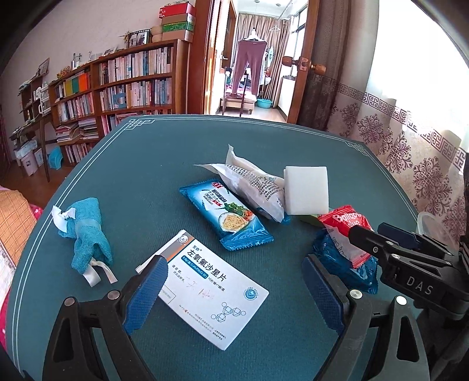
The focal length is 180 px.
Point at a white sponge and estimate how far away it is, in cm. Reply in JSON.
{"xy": [307, 189], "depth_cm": 17.0}
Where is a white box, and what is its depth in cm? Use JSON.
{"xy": [215, 298], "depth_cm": 12.9}
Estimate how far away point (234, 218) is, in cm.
18.6
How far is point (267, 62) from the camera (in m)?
3.020
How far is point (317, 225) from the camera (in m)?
0.216
